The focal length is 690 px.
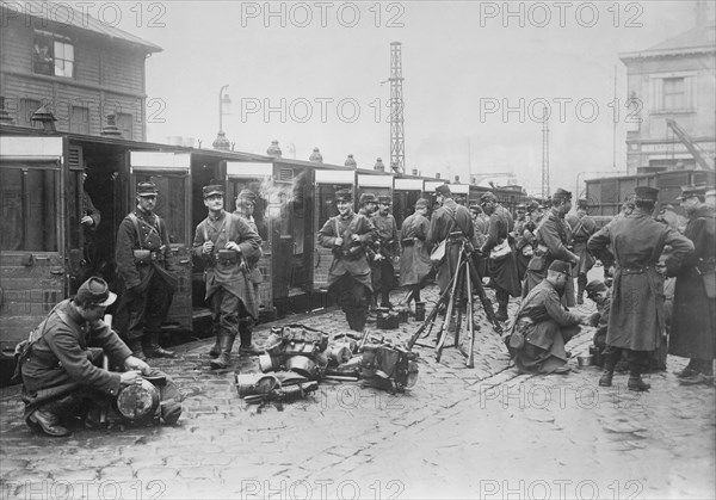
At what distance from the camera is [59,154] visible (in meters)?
7.31

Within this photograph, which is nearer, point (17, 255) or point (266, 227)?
point (17, 255)

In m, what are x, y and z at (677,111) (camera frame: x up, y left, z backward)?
(1.10, -2.54, -5.48)

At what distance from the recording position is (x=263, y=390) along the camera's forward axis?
21.2ft

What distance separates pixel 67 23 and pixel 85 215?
12919mm

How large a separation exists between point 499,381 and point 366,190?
8255 millimetres

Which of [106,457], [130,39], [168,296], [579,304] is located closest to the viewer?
[106,457]

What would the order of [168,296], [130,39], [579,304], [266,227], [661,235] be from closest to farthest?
1. [661,235]
2. [168,296]
3. [266,227]
4. [579,304]
5. [130,39]

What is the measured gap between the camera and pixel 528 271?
968 cm

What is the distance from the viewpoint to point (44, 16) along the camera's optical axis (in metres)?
18.1

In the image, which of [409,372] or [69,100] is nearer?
[409,372]

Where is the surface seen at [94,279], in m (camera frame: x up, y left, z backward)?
(-0.24, 2.15, -5.64)

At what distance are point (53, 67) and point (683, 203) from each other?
21302mm

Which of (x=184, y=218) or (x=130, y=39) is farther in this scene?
(x=130, y=39)

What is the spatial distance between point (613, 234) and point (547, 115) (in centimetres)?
251

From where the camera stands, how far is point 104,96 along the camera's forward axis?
24031 mm

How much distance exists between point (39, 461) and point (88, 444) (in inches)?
16.8

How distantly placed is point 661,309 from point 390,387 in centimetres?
274

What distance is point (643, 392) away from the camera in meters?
6.74

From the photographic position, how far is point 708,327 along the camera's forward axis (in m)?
6.96

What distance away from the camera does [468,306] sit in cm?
852

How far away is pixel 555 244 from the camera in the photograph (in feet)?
29.0

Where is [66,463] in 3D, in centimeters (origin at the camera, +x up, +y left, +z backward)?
(-153, 210, -496)
